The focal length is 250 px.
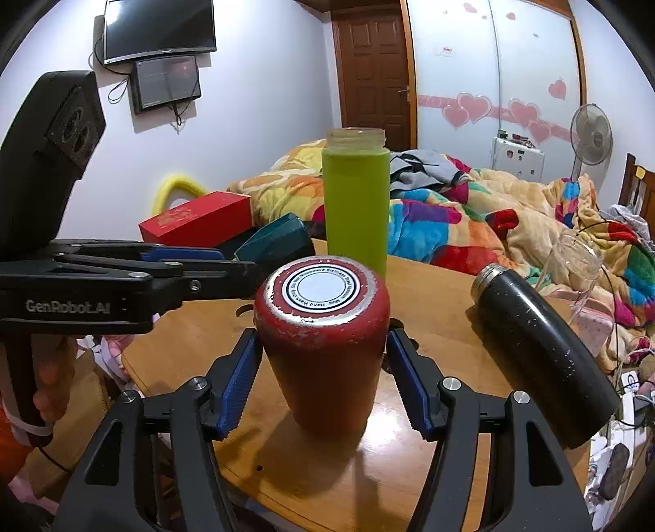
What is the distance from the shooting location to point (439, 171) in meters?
0.697

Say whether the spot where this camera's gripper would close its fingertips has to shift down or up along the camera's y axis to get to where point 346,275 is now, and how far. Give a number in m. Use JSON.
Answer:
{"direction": "up", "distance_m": 0.035}

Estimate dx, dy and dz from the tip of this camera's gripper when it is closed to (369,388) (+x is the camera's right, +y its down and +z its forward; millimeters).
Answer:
(23, 23, -11)

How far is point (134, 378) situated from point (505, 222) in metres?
0.754

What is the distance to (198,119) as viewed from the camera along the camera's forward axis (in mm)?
1160

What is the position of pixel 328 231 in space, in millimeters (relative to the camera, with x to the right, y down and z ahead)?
(7, -40, 246)

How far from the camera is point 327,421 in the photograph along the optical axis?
0.130 m

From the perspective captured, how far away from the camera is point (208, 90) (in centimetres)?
113.3

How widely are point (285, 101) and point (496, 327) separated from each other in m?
2.216

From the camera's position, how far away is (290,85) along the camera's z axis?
1.752 m

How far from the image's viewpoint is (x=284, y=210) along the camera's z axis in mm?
608

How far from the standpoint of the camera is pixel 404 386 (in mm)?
88

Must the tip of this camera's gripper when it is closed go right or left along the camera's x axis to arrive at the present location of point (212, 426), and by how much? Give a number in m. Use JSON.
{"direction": "left", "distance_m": 0.033}

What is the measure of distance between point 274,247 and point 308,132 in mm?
2305

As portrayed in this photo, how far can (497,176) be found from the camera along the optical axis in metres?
0.850

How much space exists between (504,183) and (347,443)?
1.076 meters

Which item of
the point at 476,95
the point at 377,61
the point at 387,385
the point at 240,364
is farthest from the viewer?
the point at 377,61

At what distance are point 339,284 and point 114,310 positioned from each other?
0.089 meters

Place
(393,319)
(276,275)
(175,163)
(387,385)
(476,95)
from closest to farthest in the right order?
(276,275) → (387,385) → (393,319) → (175,163) → (476,95)

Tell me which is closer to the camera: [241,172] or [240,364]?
[240,364]

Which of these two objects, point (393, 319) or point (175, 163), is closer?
point (393, 319)

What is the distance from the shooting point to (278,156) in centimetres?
189.2

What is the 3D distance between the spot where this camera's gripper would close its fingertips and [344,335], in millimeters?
45

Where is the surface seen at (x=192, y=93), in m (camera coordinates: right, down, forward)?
(-0.700, -0.970, 0.992)

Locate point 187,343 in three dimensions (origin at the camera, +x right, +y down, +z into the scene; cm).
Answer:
(-14.8, 7.9, 24.5)

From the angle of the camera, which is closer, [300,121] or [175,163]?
[175,163]

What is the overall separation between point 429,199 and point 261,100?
160.8cm
